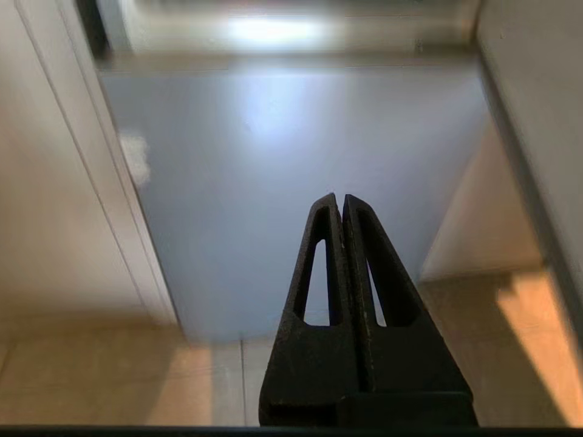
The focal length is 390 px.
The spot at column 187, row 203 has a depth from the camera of 708 millimetres.
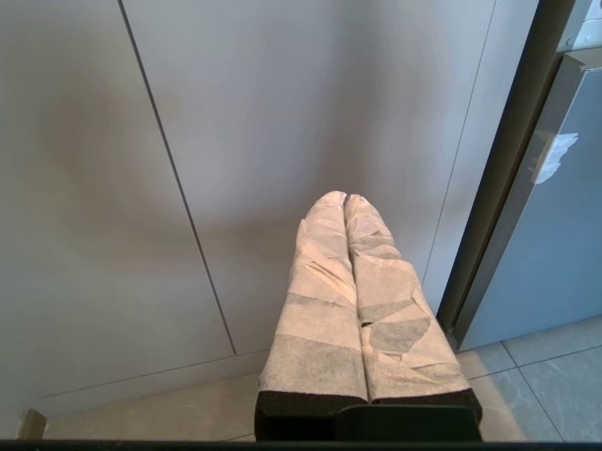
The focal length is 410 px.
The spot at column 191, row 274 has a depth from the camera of 730 millimetres.
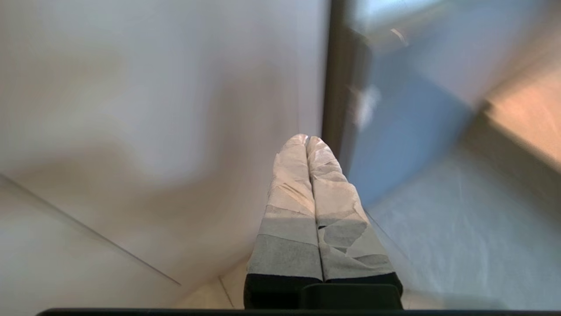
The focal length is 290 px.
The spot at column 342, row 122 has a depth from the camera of 647 millimetres.
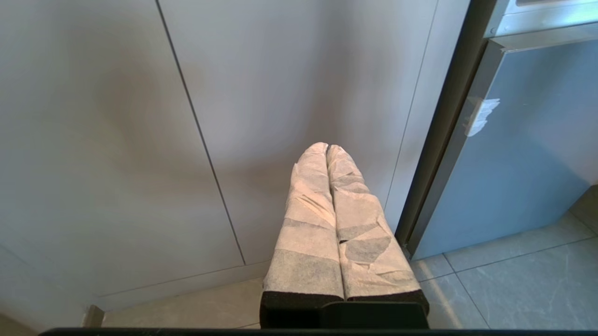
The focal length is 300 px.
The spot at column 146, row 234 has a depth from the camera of 736 millimetres.
